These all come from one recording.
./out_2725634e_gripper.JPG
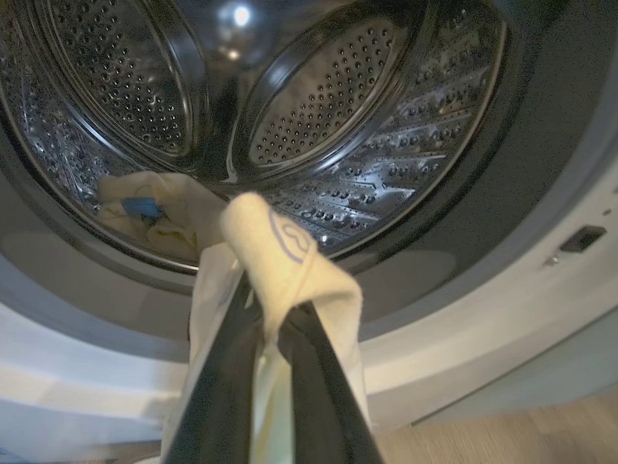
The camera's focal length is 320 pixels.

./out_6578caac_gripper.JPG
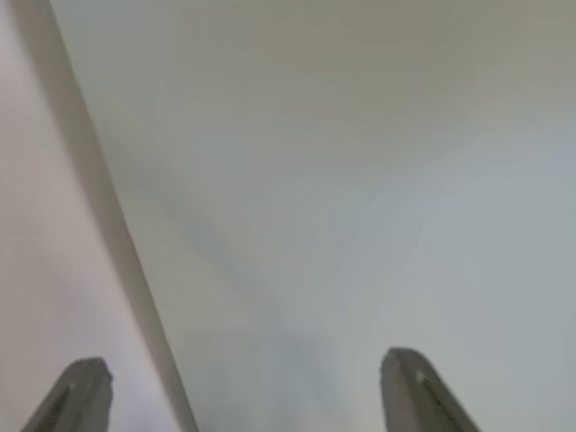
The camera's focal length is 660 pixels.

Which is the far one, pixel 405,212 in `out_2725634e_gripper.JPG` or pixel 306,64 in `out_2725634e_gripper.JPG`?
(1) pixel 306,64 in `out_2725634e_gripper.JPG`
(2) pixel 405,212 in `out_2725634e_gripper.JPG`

(1)

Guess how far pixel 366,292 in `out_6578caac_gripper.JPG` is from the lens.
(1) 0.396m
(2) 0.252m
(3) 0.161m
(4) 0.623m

(2)

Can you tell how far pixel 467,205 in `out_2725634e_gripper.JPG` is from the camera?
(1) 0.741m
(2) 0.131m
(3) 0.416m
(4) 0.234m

(4)

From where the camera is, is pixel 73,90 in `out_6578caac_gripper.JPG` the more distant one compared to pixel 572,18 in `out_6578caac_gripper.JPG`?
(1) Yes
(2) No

(1)

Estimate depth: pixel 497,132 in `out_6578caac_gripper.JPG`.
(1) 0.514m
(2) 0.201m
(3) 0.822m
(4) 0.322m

(2)

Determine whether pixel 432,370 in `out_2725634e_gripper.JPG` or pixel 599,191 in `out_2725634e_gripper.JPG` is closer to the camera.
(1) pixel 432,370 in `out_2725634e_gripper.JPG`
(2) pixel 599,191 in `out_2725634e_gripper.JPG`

(2)

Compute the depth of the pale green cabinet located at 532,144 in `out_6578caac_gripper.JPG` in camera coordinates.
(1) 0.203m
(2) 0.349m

(1)

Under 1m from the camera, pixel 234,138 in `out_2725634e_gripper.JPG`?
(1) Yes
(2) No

(1)

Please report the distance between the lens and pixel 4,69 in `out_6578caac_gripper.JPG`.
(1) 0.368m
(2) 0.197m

(2)

